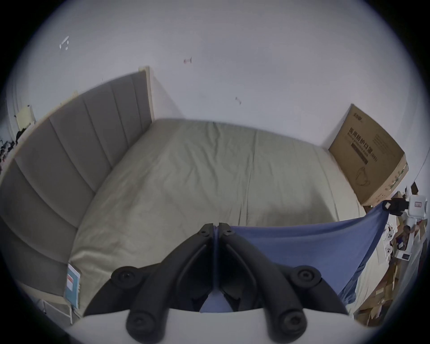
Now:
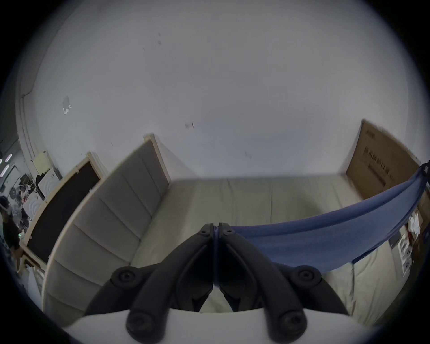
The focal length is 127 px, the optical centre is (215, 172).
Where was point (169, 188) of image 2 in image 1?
[150, 127]
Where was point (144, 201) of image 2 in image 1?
[123, 126]
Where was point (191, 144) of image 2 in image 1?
[185, 80]
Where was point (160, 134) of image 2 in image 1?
[155, 66]
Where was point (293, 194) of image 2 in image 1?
[278, 146]
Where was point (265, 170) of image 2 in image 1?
[253, 122]
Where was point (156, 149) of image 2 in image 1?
[148, 82]
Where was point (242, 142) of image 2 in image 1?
[236, 87]
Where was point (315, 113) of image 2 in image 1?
[309, 81]
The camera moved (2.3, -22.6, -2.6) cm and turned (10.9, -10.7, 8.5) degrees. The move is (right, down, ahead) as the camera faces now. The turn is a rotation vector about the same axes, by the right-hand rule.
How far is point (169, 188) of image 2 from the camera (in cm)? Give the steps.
In image 1: (150, 127)
Lens distortion: too large to triangulate
Depth ≈ 86.8 cm
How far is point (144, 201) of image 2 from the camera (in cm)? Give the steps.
In image 1: (123, 126)
Lens distortion: too large to triangulate
Depth ≈ 62.9 cm
